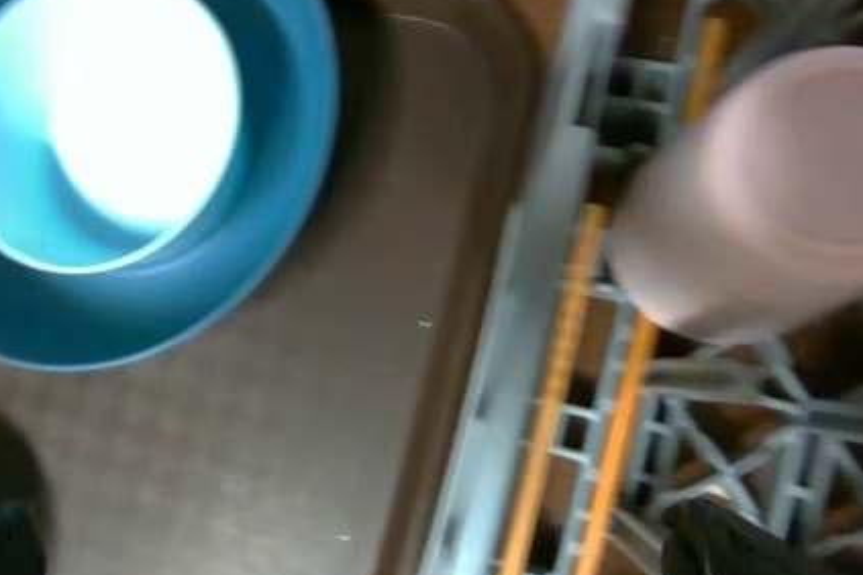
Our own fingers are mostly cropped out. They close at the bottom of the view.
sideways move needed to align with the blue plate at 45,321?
12.6 centimetres left
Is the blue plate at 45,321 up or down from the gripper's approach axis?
Down
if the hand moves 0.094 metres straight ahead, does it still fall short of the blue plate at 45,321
Yep
